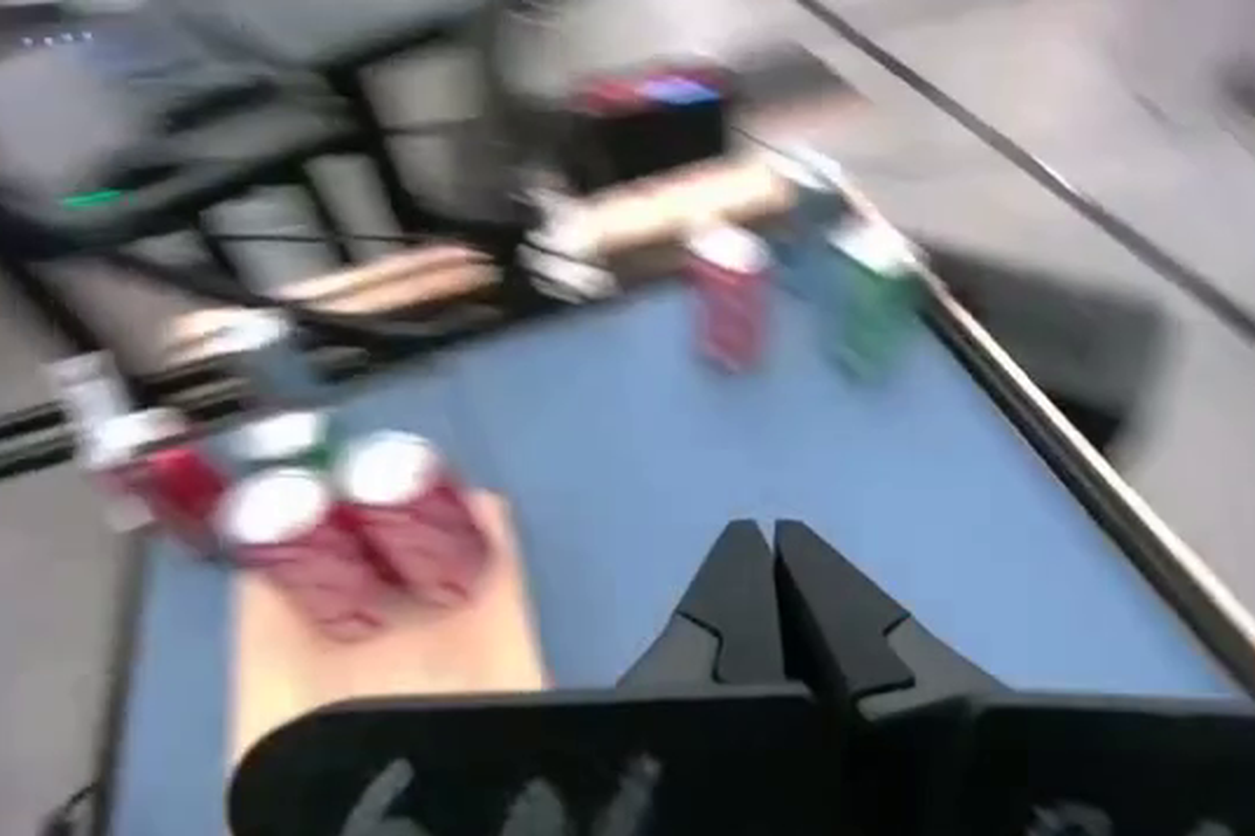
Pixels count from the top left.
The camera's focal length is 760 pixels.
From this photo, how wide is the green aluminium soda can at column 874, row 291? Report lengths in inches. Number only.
2.8

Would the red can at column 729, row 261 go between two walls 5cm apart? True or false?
false

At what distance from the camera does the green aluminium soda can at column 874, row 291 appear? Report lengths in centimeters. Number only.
63.6

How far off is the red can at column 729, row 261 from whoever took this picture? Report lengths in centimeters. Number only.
63.8

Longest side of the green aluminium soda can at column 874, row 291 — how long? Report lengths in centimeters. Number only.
13.4

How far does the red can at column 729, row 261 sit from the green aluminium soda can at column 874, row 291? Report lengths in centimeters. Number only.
12.4

